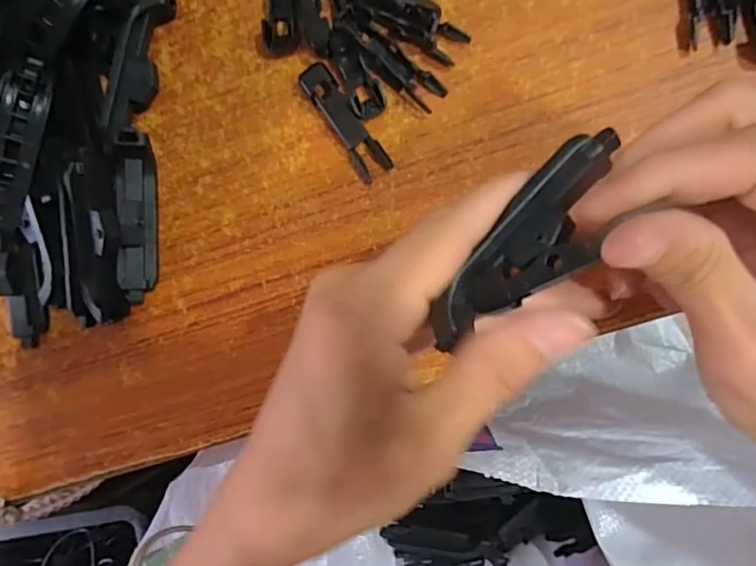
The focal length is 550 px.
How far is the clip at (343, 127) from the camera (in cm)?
24.1
